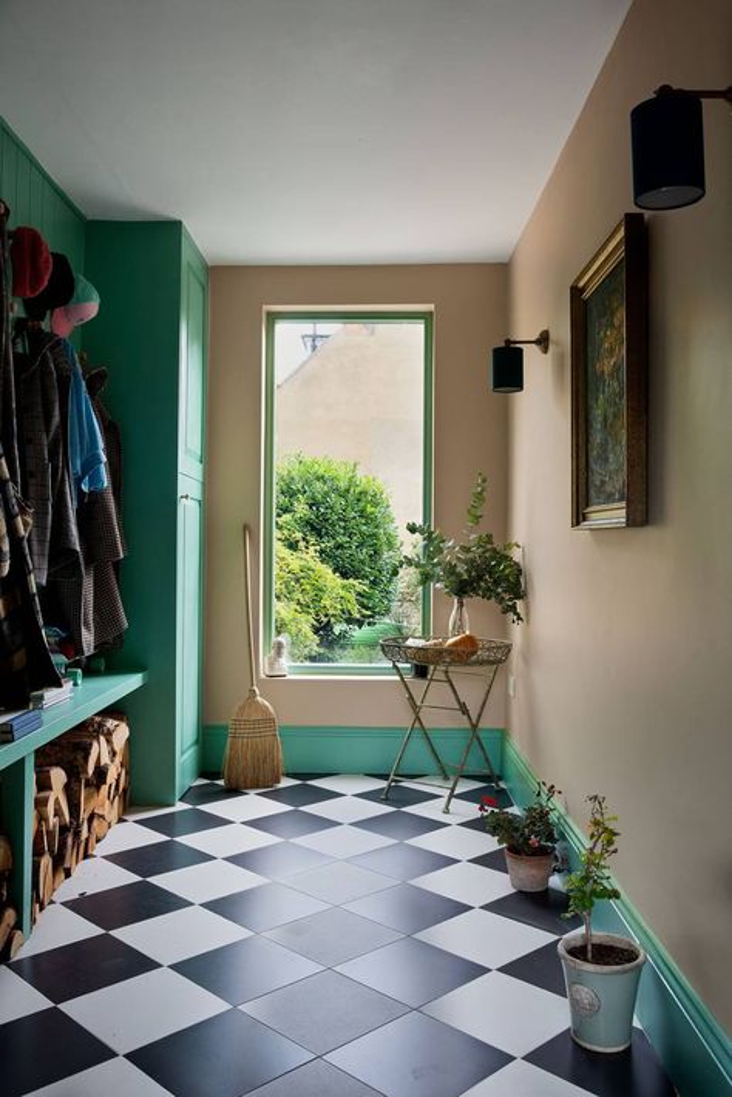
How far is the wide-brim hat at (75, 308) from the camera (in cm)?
339.5
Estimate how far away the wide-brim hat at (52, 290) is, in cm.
325.8
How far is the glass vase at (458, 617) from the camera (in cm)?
418.8
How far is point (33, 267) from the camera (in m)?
2.816
